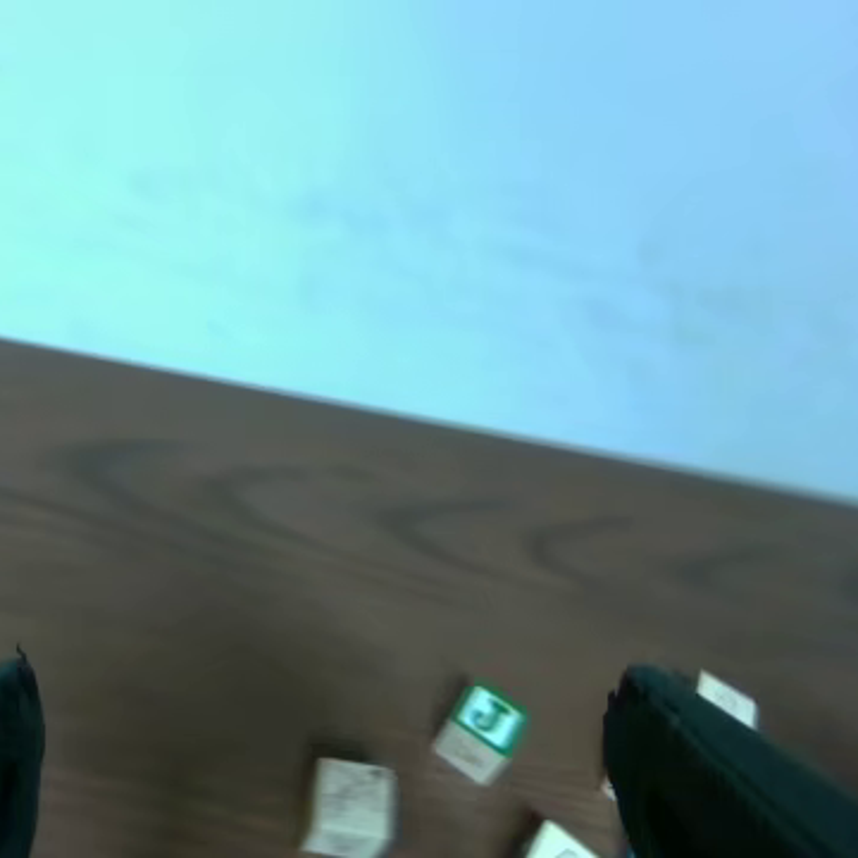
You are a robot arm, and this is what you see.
Along the direction of approach, how far does the pale block near (346, 799) lie ahead of the tips?
Answer:
6.0 inches
My fingers vs the pale block near (346, 799): how far apart, left to right?
Answer:
0.4 inches right
